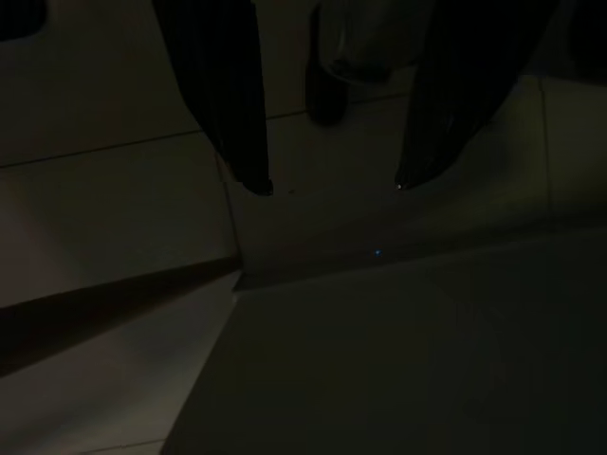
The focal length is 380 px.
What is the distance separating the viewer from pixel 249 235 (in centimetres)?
68.7

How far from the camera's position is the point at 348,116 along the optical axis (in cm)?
64.6

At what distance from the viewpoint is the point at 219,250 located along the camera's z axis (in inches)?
26.94

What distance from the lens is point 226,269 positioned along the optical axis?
610 mm

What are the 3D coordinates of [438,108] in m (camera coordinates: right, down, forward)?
(0.029, -0.027, 0.081)

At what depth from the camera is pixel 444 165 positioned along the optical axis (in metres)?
0.093

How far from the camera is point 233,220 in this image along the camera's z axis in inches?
26.86

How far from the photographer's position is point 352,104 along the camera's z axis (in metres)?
0.642

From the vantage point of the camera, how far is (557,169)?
0.678m

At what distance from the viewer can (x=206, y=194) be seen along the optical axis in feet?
2.197
